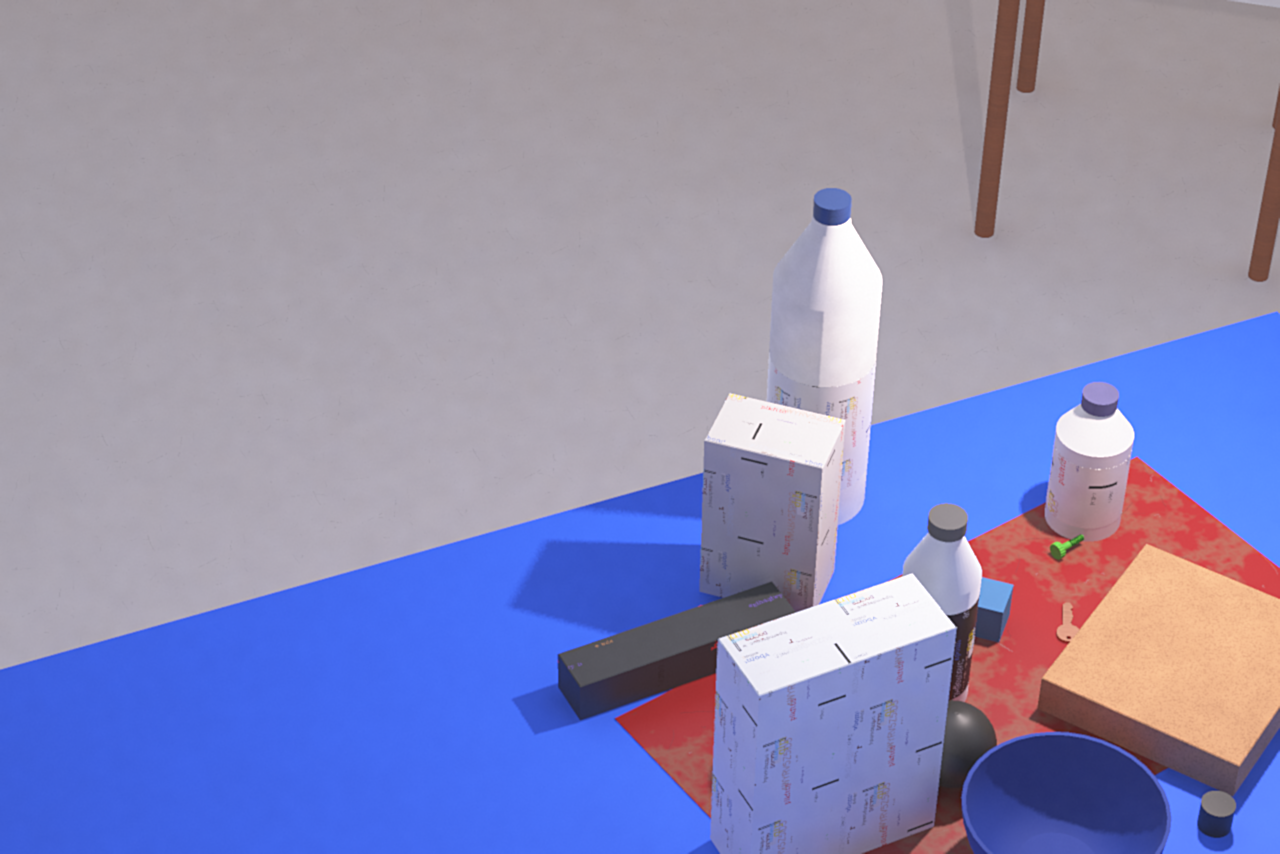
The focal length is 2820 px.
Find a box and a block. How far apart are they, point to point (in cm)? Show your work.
Box: at (832, 725), depth ≈ 200.2 cm
Block: at (993, 609), depth ≈ 226.8 cm
Offset in the image plane ≈ 16.1 cm
Depth offset = 226.8 - 200.2 = 26.6 cm
Straight-line distance = √(offset in the image plane² + depth offset²) = √(16.1² + 26.6²) = 31.1 cm
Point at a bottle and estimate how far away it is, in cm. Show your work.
Location: (1090, 466)
Opposite edges: (1052, 455), (1128, 467)
Size in the image = √((1128 - 1052)² + (467 - 455)²) = 77 px
Real size ≈ 6.3 cm
Distance = focal length × real size / size in the image = 2820 × 6.3 / 77 = 230.7 cm
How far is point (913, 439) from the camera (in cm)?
248.3
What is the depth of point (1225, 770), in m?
2.149
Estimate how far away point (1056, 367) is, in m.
3.713
